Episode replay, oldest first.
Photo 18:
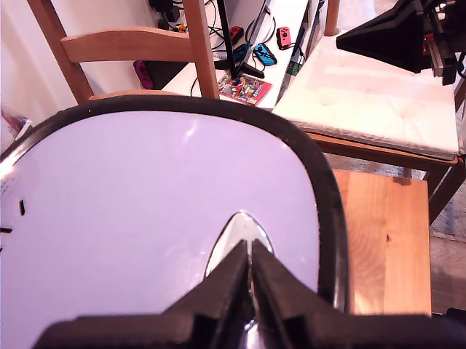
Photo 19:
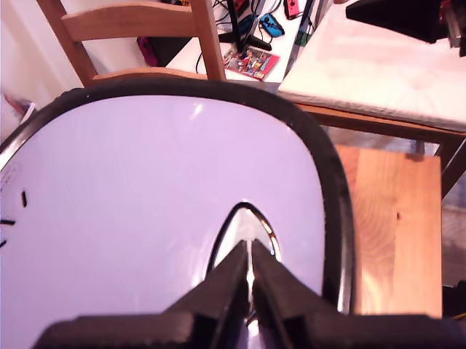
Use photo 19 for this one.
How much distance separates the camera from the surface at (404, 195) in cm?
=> About 39.0 cm.
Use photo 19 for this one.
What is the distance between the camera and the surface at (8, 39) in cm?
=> About 60.0 cm.
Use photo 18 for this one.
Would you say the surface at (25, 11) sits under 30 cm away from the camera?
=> No.
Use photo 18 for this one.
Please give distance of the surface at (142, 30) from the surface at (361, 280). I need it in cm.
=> About 53.1 cm.
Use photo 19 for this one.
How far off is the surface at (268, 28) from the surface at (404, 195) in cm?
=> About 87.9 cm.
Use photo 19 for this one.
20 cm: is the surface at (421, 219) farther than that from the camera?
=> Yes.
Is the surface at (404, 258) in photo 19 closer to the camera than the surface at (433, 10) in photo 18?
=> No.
